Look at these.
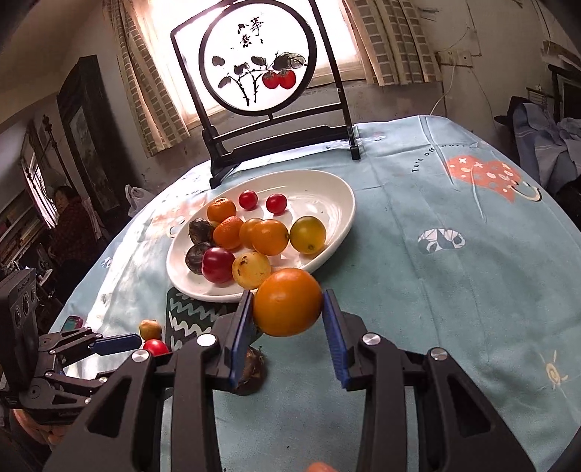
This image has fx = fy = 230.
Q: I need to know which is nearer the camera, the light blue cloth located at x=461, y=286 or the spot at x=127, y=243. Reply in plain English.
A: It looks like the light blue cloth located at x=461, y=286 is nearer.
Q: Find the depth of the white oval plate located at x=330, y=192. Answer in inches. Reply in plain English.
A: Close to 12.2 in.
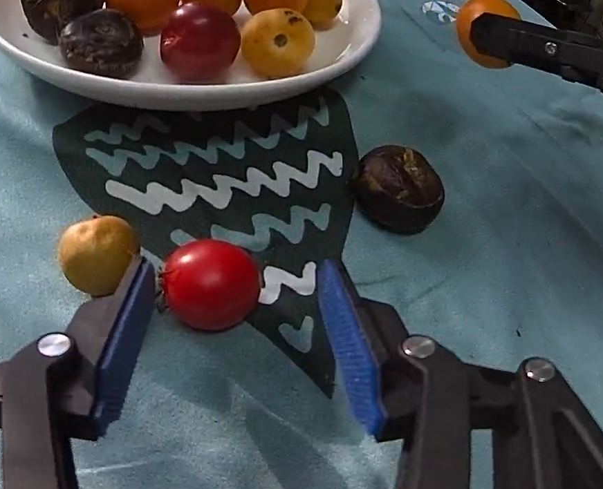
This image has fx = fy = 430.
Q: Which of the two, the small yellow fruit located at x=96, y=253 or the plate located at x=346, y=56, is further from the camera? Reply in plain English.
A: the plate
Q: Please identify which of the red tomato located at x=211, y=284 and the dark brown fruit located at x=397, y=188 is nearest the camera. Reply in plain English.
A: The red tomato is the nearer one.
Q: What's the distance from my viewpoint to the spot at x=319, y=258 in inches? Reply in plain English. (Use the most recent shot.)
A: Looks like 6.8 in.
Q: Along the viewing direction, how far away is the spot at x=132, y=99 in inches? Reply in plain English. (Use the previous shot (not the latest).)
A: The spot at x=132, y=99 sits about 34.9 in away.
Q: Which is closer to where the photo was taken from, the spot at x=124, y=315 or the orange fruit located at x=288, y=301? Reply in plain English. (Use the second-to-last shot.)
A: The orange fruit located at x=288, y=301 is nearer the lens.
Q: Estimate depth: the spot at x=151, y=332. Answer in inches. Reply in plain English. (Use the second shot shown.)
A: Roughly 5.4 in.
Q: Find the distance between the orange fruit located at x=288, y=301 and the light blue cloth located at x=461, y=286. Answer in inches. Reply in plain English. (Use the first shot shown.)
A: Approximately 5.9 in.
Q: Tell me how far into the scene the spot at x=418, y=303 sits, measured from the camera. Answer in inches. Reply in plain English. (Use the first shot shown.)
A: Maybe 6.4 in.
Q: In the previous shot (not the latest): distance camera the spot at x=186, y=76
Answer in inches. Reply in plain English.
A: Somewhere near 17.0 in.
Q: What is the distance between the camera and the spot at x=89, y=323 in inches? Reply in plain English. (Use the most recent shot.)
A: Maybe 3.3 in.
